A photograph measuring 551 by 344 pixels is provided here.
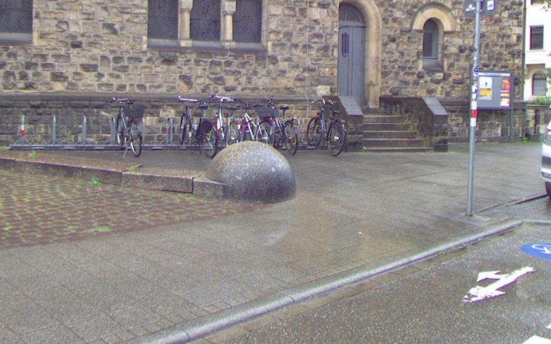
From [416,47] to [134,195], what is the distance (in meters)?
11.0

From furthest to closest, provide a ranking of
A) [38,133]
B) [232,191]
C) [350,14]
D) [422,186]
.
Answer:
[350,14] > [38,133] > [422,186] > [232,191]

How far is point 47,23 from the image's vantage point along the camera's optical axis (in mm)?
11642

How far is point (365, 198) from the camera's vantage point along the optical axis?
827 centimetres

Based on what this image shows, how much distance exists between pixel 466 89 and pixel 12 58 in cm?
1223

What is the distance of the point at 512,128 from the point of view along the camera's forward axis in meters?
17.8

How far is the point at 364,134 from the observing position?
13477mm

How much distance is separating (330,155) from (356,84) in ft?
14.6

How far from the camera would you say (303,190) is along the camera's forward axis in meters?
8.52

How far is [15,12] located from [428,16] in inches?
426

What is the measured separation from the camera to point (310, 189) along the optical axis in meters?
8.67

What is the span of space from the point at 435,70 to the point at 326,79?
4057 millimetres

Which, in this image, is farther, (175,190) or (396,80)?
(396,80)

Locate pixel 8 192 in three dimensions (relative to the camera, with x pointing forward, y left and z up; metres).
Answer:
(7.05, 3.30, -0.26)

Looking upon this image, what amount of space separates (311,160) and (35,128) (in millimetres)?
5686

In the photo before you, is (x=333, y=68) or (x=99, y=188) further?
(x=333, y=68)

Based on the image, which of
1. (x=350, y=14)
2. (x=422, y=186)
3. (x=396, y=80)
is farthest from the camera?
(x=350, y=14)

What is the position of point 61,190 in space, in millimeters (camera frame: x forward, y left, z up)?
(7470, 2789, -247)

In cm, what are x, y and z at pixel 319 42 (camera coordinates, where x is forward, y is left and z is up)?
(1411, -105, 300)

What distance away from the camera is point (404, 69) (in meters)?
16.3

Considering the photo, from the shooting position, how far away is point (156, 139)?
1275cm

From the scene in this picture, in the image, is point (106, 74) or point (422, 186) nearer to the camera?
point (422, 186)

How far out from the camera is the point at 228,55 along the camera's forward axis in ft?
43.6
